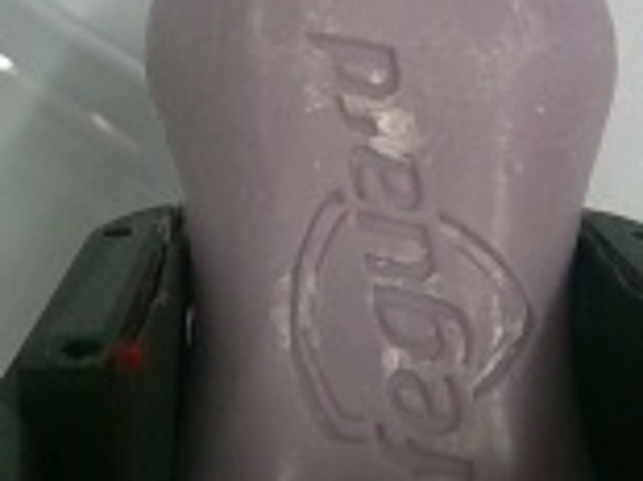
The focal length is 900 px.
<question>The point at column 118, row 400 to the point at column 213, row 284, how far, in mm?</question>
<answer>14 millimeters</answer>
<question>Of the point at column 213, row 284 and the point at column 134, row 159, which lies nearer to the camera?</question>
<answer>the point at column 213, row 284</answer>
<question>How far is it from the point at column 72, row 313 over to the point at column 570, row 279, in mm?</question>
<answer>47 millimeters</answer>
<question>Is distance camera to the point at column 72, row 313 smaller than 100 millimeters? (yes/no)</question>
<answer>yes</answer>
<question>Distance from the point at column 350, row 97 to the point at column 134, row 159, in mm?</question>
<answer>84 millimeters</answer>
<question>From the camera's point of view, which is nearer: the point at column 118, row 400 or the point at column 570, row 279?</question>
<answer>the point at column 118, row 400</answer>
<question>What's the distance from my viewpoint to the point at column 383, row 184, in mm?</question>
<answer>72 millimeters</answer>
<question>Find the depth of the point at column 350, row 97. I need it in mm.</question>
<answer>71 millimeters</answer>
